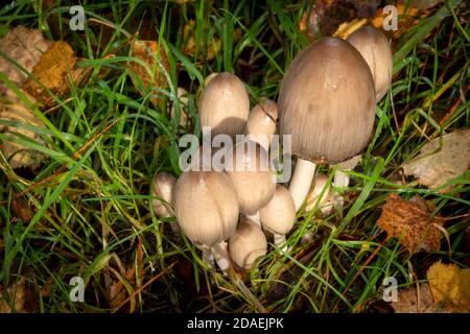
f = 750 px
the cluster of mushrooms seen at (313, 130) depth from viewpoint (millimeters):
389
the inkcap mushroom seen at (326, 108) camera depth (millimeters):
382
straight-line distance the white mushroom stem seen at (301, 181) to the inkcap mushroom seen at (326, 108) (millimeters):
83
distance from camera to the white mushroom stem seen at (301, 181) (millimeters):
455
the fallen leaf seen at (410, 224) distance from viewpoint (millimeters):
453
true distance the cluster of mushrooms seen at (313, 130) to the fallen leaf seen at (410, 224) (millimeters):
107
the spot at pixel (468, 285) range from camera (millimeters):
436
